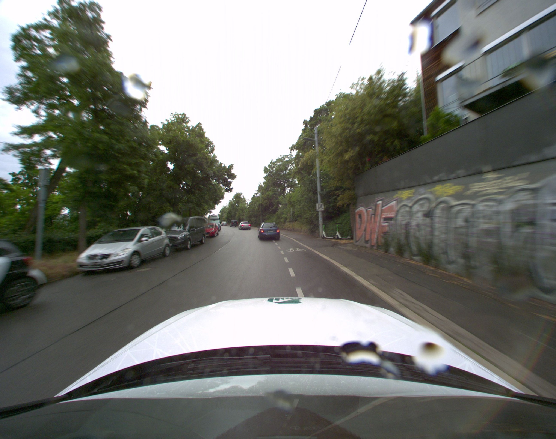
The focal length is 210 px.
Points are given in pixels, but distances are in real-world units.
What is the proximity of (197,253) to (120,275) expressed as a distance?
13.5 ft

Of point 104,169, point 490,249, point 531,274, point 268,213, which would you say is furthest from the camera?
point 268,213

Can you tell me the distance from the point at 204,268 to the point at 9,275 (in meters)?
4.03

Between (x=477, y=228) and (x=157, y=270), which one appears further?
(x=157, y=270)

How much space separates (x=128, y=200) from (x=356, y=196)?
12506 millimetres

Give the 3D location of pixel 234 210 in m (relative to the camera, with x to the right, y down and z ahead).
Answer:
(-15.58, -2.66, 69.02)

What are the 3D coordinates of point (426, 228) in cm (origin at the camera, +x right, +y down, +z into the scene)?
(425, 29, 613)

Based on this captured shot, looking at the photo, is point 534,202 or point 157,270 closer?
point 534,202

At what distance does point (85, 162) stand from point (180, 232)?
5.41 m

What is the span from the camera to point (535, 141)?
3.59 m

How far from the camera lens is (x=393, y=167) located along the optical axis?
25.9ft

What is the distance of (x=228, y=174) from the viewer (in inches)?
772

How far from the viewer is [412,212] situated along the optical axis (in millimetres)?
6767

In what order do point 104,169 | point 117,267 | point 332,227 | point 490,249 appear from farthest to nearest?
point 332,227 → point 104,169 → point 117,267 → point 490,249

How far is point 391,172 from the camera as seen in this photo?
8.01m

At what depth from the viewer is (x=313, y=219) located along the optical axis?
18.2 meters

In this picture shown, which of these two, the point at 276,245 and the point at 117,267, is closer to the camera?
the point at 117,267

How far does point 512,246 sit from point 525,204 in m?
0.77

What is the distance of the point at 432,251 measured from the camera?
5819 millimetres

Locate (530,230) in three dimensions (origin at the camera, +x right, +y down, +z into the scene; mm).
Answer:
(4343, 215, 3634)

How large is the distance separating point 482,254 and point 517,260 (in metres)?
0.59

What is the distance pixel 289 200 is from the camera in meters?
29.5

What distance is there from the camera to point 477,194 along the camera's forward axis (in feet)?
15.2
